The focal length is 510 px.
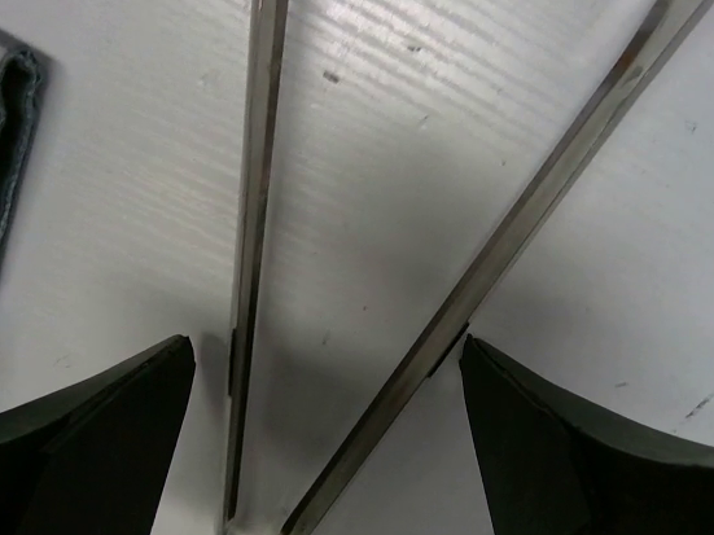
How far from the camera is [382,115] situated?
0.135 metres

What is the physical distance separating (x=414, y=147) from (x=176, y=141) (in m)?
0.065

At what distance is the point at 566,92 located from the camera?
0.130 meters

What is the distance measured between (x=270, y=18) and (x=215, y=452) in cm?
13.3

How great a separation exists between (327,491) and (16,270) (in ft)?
0.401

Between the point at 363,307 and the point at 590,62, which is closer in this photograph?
the point at 590,62

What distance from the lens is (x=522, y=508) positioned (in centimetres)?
9.9

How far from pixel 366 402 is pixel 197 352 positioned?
0.181ft

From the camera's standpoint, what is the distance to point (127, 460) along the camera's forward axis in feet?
0.341

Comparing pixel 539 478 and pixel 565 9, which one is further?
pixel 565 9

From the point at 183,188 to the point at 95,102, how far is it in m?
0.033

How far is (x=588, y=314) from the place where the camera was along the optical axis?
14.5 cm

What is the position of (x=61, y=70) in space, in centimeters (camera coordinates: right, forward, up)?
(-8.1, 13.8, 5.4)

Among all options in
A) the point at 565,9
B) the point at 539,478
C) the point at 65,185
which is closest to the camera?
the point at 539,478

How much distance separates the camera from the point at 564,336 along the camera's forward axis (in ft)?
0.482

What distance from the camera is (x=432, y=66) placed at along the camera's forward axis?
13.1 cm

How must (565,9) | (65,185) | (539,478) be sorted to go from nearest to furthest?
1. (539,478)
2. (565,9)
3. (65,185)

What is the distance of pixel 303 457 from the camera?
0.164 m

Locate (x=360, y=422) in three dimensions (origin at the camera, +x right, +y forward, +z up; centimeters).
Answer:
(0.1, 15.9, -4.9)

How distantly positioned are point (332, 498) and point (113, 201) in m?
0.117

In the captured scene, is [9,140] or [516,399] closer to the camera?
[516,399]

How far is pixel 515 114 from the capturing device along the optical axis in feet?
0.435

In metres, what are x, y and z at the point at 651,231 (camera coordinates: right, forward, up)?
(0.079, 0.137, 0.010)
